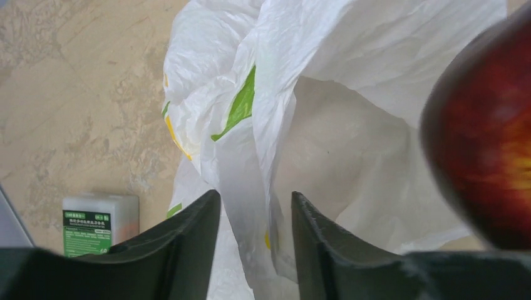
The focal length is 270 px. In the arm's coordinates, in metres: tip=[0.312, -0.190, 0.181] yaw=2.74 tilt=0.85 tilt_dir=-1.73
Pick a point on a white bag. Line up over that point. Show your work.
White bag: pixel (332, 149)
Where the gripper would land: (255, 196)
Offset right in the image ≈ 0.037 m
Offset up in the image ≈ 0.023 m
Image right, in the arm's axes = (cos(yaw), sin(yaw)) = (cos(2.74), sin(2.74)) = (-0.920, 0.391)
Image up, in the arm's axes = (-sin(yaw), cos(yaw)) = (-0.391, -0.920)
Move = offset right × image right + offset up × image up = 0.037 × (-0.920, 0.391) + 0.023 × (-0.391, -0.920) = (-0.043, -0.007) m
New position = tip + move = (0.312, -0.190) + (-0.043, -0.007) = (0.269, -0.197) m
Length of the move = √((-0.043)² + (-0.007)²) = 0.044 m
Lined up before the move (within 0.02 m)? 0.044 ≥ 0.02, so no
